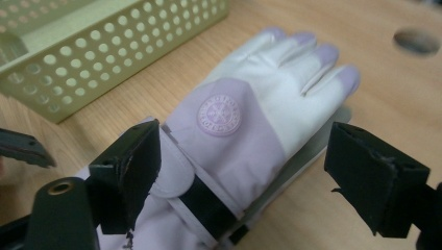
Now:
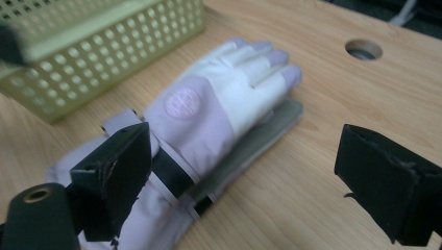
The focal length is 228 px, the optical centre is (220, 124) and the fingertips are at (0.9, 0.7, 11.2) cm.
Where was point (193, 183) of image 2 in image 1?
[236, 220]
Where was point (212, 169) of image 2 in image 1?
[256, 199]
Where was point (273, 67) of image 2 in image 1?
[324, 67]
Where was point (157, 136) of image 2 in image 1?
[191, 160]
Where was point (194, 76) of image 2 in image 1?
[231, 79]
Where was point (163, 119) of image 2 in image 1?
[196, 135]
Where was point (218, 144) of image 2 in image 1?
[266, 169]
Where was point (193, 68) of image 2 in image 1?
[225, 66]
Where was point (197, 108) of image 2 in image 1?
[237, 122]
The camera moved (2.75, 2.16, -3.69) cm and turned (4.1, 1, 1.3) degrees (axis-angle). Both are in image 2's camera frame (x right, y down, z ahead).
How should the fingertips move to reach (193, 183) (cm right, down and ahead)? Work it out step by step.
In image 1: (236, 220)
Lens distortion: small
Without the rotation = (236, 220) rotated by (-4.1, -1, -1.3) degrees = (235, 239)
Disparity in y = 239 - 183 = 56 px
Pixels from centre = 239 - 124 = 115 px
Depth = (focal length * move down - pixels from centre * move ahead) / disparity = (228 * 2.16 - 115 * (-3.69)) / 56 = (492.48 - (-424.35)) / 56 = 916.83 / 56 = 16.4 cm
Right of the camera = (x - centre x) * depth / focal length = (193 - 220) * 16.4 / 228 = -1.9 cm
Down from the camera = (y - centre y) * depth / focal length = (183 - 124) * 16.4 / 228 = 4.2 cm
Offset = (right, down, depth) - fingertips = (-1.9, 4.2, 16.4) - (0.9, 0.7, 11.2) = (-2.8, 3.5, 5.2) cm
Between the fingers? no
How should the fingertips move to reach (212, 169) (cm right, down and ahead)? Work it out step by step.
In image 1: (256, 199)
Lens distortion: small
Without the rotation = (256, 199) rotated by (-4.1, -1, -1.3) degrees = (255, 216)
Disparity in y = 216 - 169 = 47 px
Pixels from centre = 216 - 124 = 92 px
Depth = (focal length * move down - pixels from centre * move ahead) / disparity = (228 * 2.16 - 92 * (-3.69)) / 47 = (492.48 - (-339.48)) / 47 = 831.96 / 47 = 17.7 cm
Right of the camera = (x - centre x) * depth / focal length = (212 - 220) * 17.7 / 228 = -0.6 cm
Down from the camera = (y - centre y) * depth / focal length = (169 - 124) * 17.7 / 228 = 3.5 cm
Offset = (right, down, depth) - fingertips = (-0.6, 3.5, 17.7) - (0.9, 0.7, 11.2) = (-1.5, 2.8, 6.5) cm
Between the fingers? no
